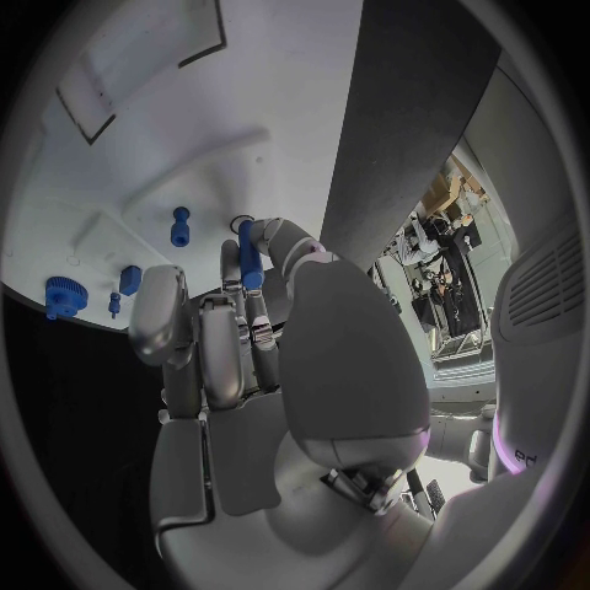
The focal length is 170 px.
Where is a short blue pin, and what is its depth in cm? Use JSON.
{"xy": [182, 226], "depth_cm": 9.2}
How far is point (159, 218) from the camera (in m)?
0.09
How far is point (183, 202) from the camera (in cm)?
9.2
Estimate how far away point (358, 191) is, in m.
0.16
